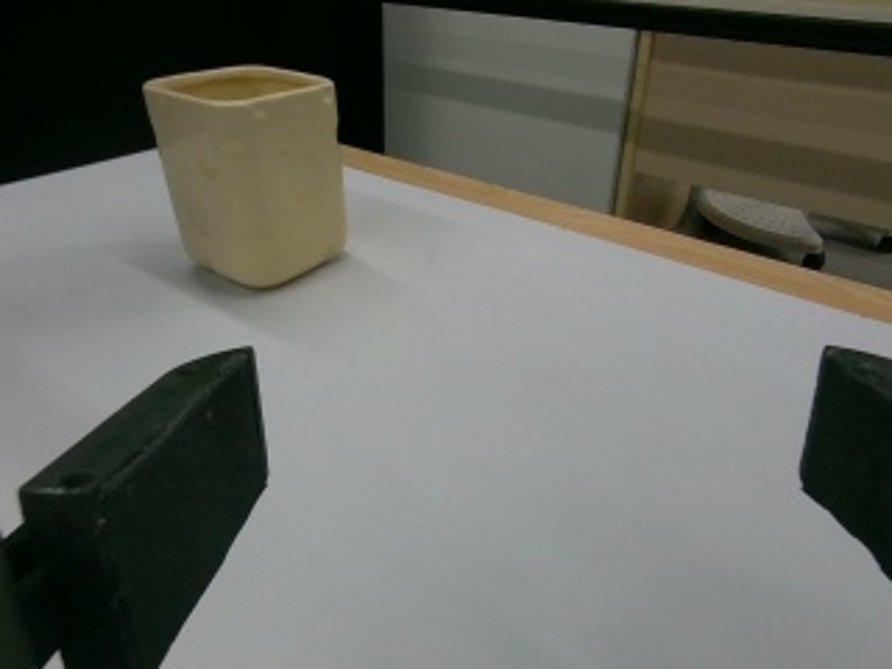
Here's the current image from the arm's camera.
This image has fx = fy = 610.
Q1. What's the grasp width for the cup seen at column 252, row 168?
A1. Approximately 9.9 centimetres

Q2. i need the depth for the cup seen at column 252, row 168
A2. Approximately 31.3 centimetres

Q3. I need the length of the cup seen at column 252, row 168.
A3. Approximately 13.8 centimetres

